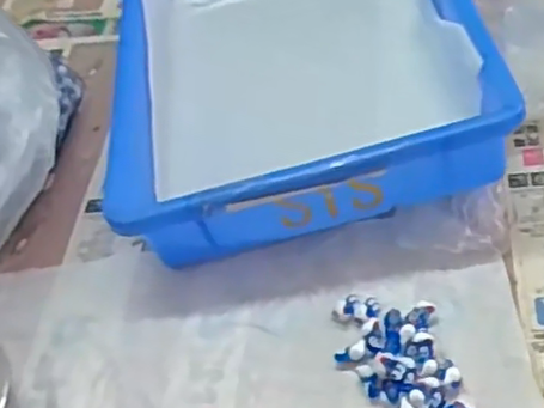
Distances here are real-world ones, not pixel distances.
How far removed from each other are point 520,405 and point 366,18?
0.364 metres

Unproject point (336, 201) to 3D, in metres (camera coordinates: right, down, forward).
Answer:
(0.039, -0.001, 0.463)

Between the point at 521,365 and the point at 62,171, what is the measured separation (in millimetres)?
352

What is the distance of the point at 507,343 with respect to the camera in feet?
1.340

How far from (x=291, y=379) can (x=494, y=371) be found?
4.28 inches

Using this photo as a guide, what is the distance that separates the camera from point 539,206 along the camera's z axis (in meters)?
0.476

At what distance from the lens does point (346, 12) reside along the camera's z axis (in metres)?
0.653

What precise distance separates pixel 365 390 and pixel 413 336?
0.128 ft

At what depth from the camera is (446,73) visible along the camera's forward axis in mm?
564

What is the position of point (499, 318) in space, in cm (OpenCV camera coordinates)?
(12.6, 6.4, 42.1)

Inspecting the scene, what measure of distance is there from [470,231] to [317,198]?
0.092 m

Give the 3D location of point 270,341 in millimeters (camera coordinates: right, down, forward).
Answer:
(0, 78, 446)

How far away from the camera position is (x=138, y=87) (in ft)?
1.850

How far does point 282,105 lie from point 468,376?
260mm

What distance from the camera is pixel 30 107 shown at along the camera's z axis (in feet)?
1.647

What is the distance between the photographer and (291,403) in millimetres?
414

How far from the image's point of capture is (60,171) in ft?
1.928

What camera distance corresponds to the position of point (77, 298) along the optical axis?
0.498 meters
